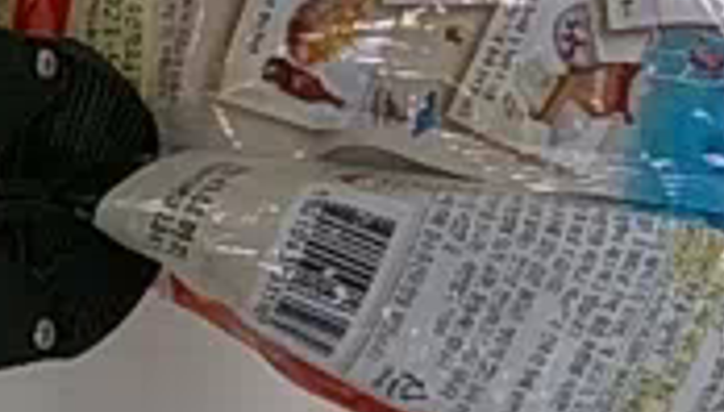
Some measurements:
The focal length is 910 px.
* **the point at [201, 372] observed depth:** 27.8 centimetres
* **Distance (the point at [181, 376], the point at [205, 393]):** 0.9 centimetres
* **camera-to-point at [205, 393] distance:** 27.7 centimetres
